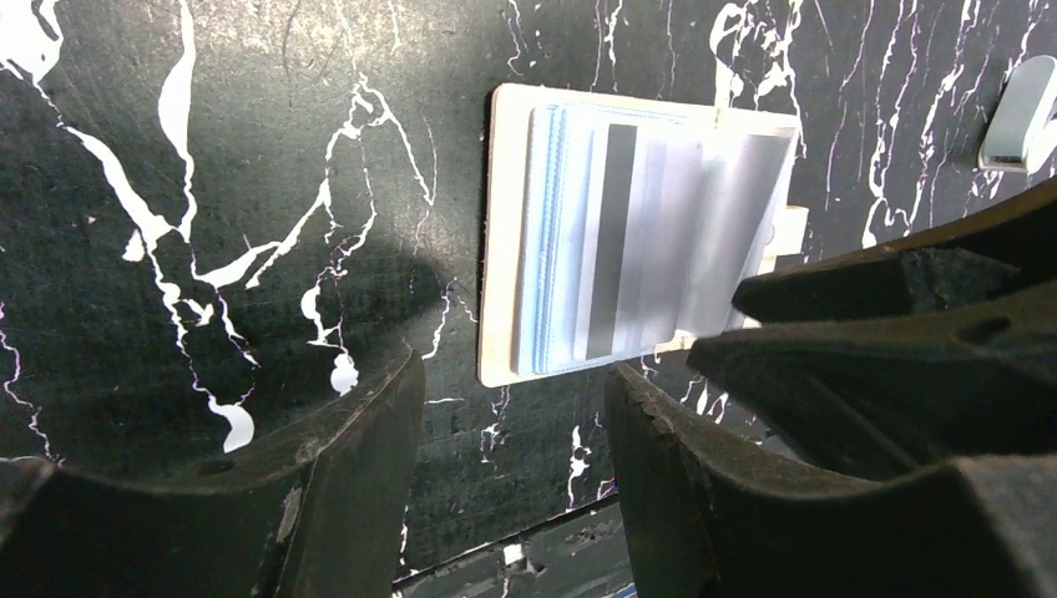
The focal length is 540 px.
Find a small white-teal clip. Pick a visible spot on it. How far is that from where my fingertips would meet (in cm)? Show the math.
Where the fingertips would meet: pixel (510, 368), depth ~ 14.9 cm
Small white-teal clip: pixel (1017, 117), depth ~ 34.1 cm
Ahead = object depth - fingertip depth = 34.1 - 14.9 = 19.2 cm
Right of the fingertips ~ 32.2 cm
Down from the fingertips ~ -13.7 cm
Straight-line distance = sqrt(ahead**2 + right**2 + down**2) = sqrt(19.2**2 + 32.2**2 + (-13.7)**2) = 39.9 cm
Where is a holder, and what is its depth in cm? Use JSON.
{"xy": [510, 374], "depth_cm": 19.8}
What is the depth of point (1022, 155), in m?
0.339
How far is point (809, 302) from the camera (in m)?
0.178
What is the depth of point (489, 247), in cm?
17.9
